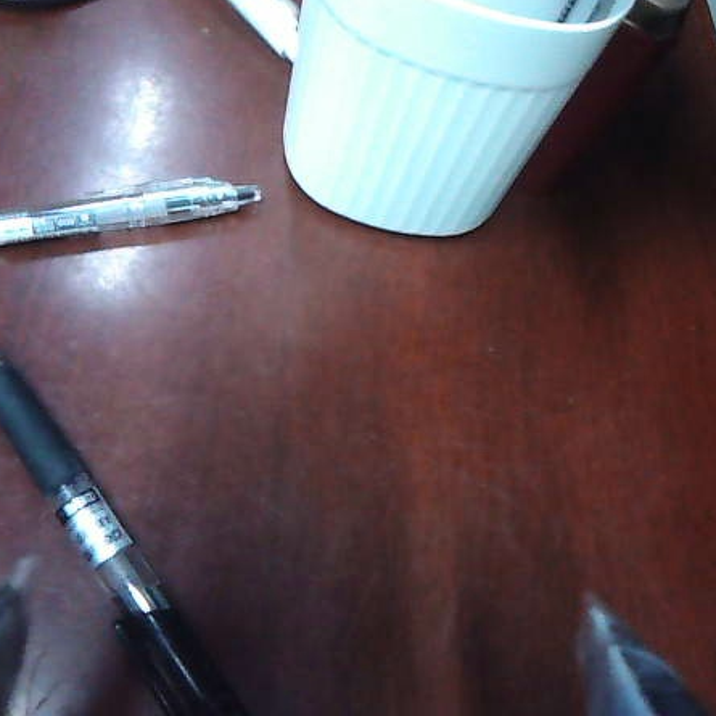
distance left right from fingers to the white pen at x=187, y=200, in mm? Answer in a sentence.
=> With respect to the gripper tips, the lateral displacement of the white pen at x=187, y=200 is 54mm left.
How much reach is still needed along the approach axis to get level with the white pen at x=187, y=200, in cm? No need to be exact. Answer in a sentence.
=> The axial distance from the jaws to the white pen at x=187, y=200 is 17cm.
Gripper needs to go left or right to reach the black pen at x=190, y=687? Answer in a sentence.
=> Measured against the claw, the black pen at x=190, y=687 lies left.
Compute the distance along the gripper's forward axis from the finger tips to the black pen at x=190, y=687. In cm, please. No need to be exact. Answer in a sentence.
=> The forward offset of the black pen at x=190, y=687 from the gripper's fingertips along the tool axis is 5cm.
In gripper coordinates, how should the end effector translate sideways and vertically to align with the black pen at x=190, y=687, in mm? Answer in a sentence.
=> Aligning the claw with the black pen at x=190, y=687 in the gripper frame takes 36mm left and 84mm down.
